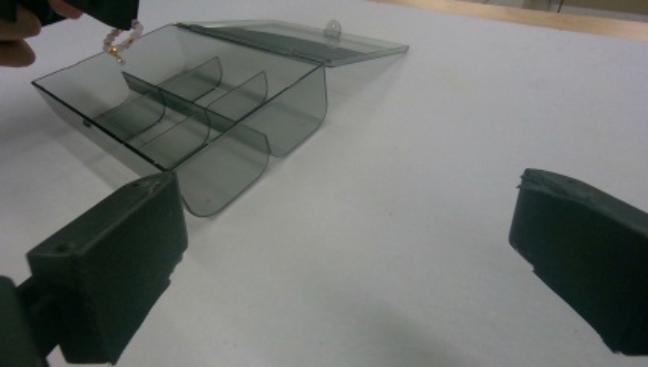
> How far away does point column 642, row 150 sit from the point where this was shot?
Looks like 19.5 centimeters.
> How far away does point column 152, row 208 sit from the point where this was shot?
Looks like 6.5 centimeters.
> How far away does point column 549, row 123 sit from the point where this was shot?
Looks like 22.1 centimeters.
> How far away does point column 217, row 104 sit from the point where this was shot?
Looks like 23.6 centimeters.
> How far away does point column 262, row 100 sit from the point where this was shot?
Looks like 26.7 centimeters.
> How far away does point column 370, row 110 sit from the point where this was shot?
Looks like 25.1 centimeters.
